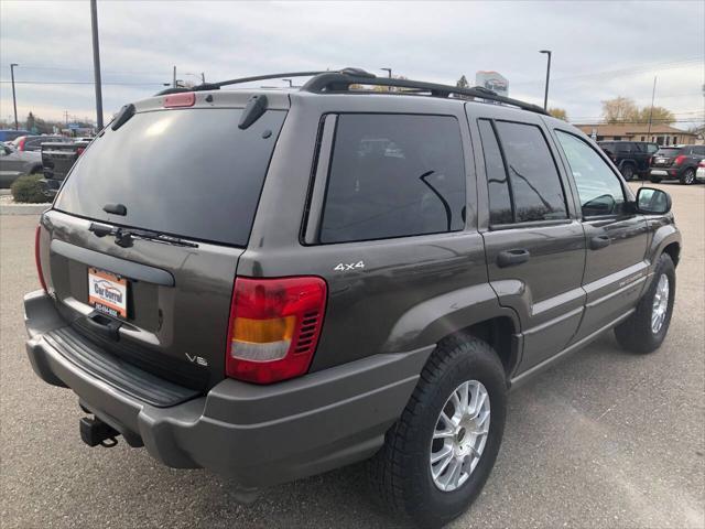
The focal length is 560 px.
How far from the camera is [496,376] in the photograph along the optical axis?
261 cm

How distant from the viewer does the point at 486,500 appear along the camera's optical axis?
269 cm

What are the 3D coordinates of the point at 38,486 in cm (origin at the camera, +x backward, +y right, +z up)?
(-268, -152, -107)

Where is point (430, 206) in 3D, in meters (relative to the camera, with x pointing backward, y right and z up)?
(-2.33, 0.33, 0.24)

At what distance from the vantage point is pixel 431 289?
2.22 metres

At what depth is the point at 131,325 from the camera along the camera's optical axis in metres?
2.17

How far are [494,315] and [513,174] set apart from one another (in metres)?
0.77

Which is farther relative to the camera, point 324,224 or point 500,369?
point 500,369

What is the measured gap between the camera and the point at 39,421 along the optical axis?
3.27 m

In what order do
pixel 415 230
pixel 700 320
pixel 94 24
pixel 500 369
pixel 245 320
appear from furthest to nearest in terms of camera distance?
pixel 94 24, pixel 700 320, pixel 500 369, pixel 415 230, pixel 245 320

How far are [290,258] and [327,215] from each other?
240mm

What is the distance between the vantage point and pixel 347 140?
6.91ft

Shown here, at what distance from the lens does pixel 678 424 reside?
3436 mm

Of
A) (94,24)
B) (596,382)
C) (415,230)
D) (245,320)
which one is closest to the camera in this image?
(245,320)

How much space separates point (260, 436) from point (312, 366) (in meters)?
0.28

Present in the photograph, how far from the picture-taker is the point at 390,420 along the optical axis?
2.13 meters

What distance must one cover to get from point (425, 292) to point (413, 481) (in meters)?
0.77

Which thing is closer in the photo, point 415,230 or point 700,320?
point 415,230

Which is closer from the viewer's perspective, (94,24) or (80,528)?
(80,528)

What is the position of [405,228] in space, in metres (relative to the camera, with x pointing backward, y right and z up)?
(-2.20, 0.21, 0.14)

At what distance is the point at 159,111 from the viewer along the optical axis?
2488 millimetres

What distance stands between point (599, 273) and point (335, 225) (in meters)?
2.25

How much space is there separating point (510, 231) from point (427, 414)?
0.99 metres
